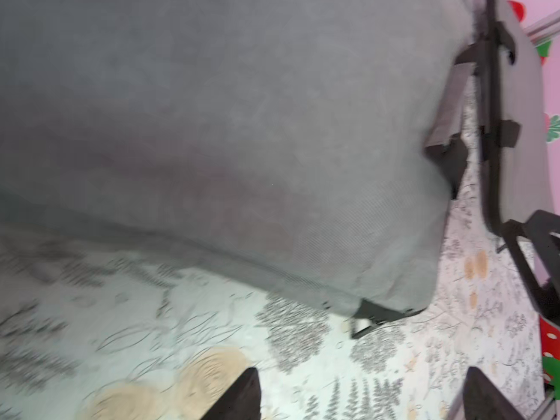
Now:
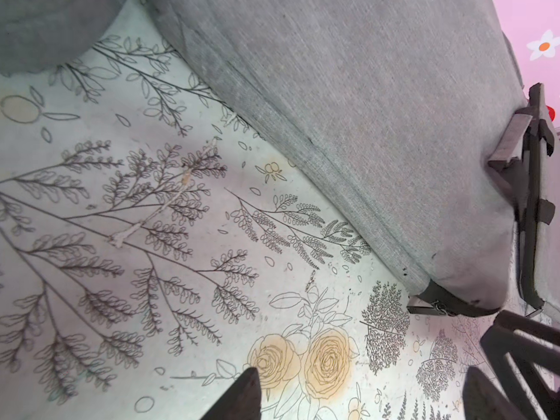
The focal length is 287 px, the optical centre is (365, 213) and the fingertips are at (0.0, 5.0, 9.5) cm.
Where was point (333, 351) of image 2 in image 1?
[217, 370]
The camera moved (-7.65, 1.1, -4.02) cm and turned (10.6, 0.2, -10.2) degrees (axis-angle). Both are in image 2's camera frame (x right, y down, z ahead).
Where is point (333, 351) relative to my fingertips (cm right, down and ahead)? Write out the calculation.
Match in image 1: (217, 370)
Lens distortion: small
With the camera's turn undone = (217, 370) rotated by (-10.6, -0.2, 10.2) degrees = (164, 413)
Disparity in x = 164 − 333 = -169 px
Pixels from centre = 164 − 365 = -201 px
Depth = (focal length × move right − pixels from centre × move ahead) ÷ disparity = (287 × (-7.65) − (-201) × (-4.02)) ÷ (-169) = (-2195.55 − 808.02) ÷ (-169) = -3003.57 ÷ (-169) = 17.8 cm
Right of the camera ≈ -2.0 cm
Down from the camera ≈ 8.0 cm
Offset = (right, down, depth) − fingertips = (-2.0, 8.0, 17.8) − (0.0, 5.0, 9.5) = (-2.0, 3.0, 8.3) cm
Between the fingers? no
